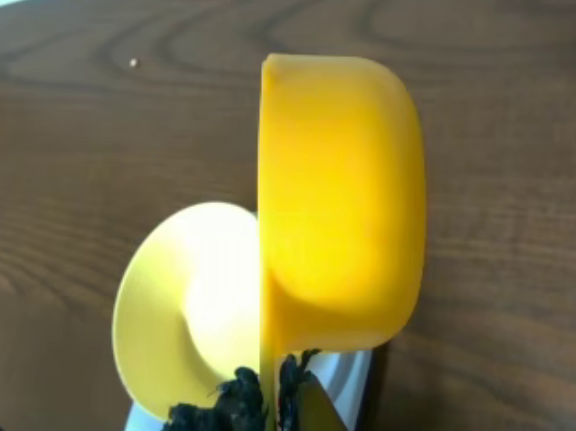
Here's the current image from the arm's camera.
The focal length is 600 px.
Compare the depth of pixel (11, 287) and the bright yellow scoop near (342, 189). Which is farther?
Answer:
Pixel (11, 287)
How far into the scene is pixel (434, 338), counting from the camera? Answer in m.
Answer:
0.33 m
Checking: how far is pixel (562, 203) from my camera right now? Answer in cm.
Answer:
32 cm
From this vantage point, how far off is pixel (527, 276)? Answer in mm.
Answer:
315 mm
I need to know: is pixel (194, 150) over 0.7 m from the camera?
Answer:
No
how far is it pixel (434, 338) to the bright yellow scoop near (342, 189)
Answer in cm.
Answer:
26 cm
